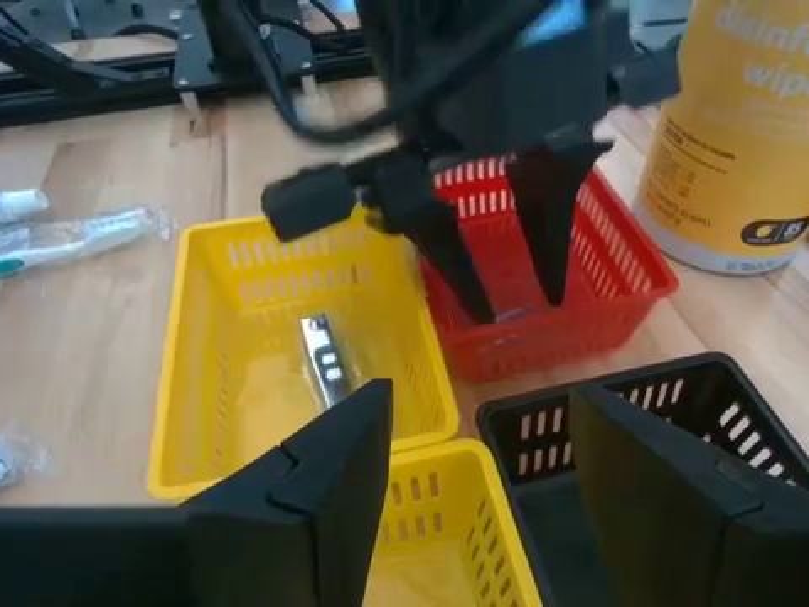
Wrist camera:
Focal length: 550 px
[request] In a selfie-style mirrored version of this photo, is the yellow basket @ (236, 398) on the left side?
[reply] No.
[request] For a grab at the centre of this view, which way should the robot correct to get the black basket @ (698, 390), left or right?
[reply] Right.
